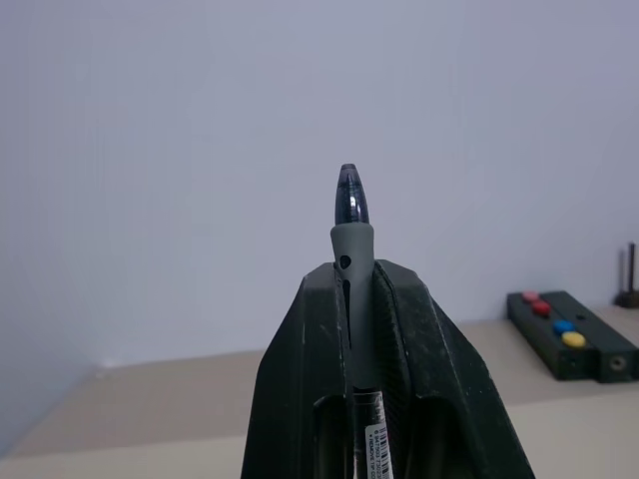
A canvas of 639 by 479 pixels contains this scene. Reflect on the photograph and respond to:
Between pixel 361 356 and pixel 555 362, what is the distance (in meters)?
0.462

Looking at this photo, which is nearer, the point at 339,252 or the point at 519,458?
the point at 519,458

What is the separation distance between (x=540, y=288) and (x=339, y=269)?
2.002 feet

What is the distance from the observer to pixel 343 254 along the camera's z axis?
9.3cm

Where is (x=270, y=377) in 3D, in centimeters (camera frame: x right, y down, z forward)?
(-0.9, 2.2, 6.4)

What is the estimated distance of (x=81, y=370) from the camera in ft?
2.025

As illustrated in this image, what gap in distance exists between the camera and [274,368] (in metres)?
0.065

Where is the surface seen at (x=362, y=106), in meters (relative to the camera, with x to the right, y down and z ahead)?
(0.055, -0.185, 0.539)

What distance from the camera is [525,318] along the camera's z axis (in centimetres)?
54.9

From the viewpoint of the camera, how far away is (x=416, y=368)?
0.061m

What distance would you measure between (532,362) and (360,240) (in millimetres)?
494

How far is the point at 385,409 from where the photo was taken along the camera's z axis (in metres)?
0.071

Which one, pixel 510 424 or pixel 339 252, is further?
pixel 339 252

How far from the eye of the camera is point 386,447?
89 mm

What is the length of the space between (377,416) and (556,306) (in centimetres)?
55.0

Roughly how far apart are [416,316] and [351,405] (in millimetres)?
20

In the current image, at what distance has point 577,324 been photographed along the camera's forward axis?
19.21 inches

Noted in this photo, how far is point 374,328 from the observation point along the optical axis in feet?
0.281

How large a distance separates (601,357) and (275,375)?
492 mm

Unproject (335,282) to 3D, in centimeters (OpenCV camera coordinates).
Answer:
(0.3, 0.9, 8.6)
